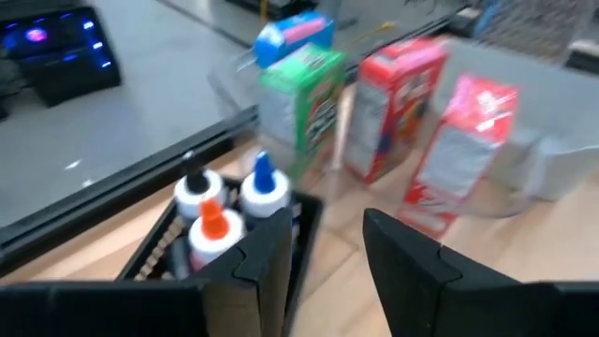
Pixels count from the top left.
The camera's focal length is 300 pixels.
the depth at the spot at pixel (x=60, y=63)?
72.2 inches
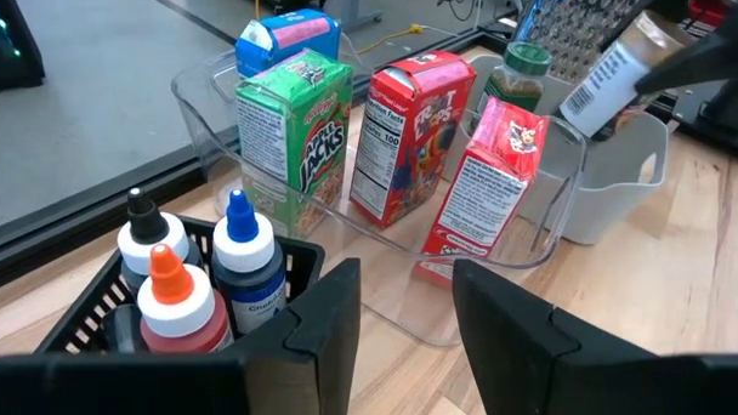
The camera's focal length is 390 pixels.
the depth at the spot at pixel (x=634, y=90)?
12.0 inches
